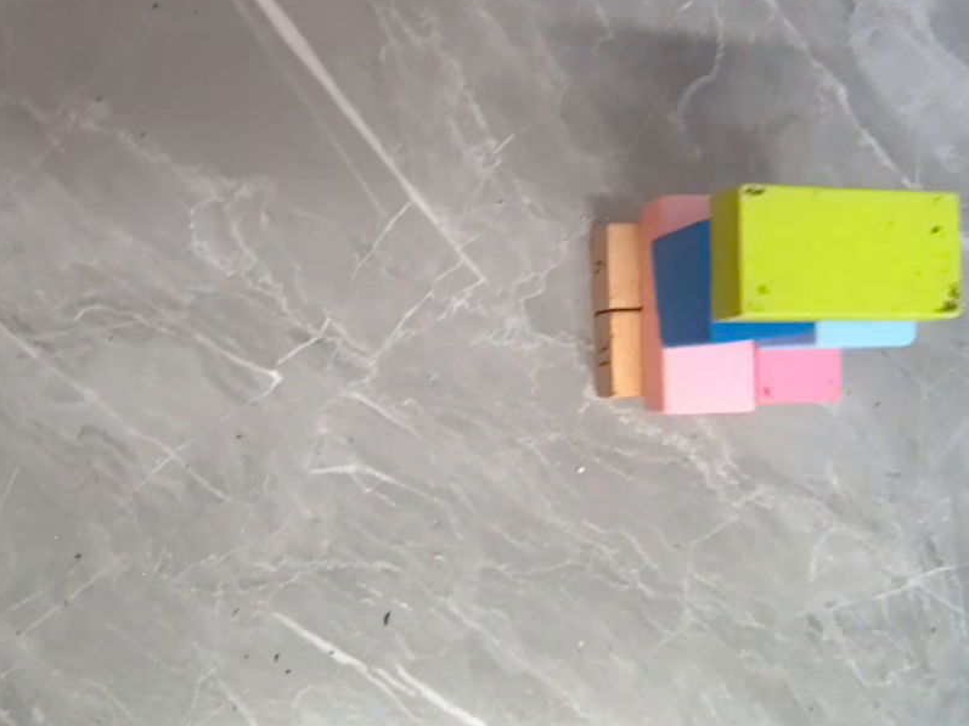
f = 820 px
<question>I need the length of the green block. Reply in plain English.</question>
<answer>The real-world length of the green block comes to approximately 0.064 metres.</answer>
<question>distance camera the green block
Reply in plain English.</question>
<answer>The distance from the camera to the green block is 0.197 metres.</answer>
